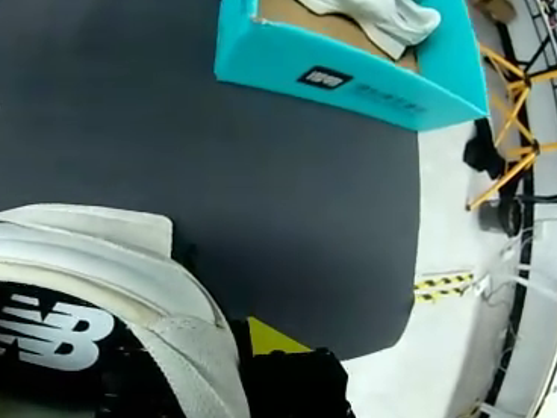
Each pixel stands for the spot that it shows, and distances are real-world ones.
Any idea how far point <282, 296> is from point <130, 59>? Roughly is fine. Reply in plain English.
Looks like 380 mm.
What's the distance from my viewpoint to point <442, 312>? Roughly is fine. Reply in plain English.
Close to 1767 mm.
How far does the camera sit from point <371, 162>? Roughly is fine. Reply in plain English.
Maybe 505 mm.
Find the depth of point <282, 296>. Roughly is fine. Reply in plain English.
Maybe 438 mm.
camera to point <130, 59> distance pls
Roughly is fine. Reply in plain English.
It's roughly 350 mm from the lens.
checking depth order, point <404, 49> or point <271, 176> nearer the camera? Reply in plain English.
Point <271, 176>, by the look of it.
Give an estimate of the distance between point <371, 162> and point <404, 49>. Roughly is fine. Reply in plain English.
Just about 261 mm.
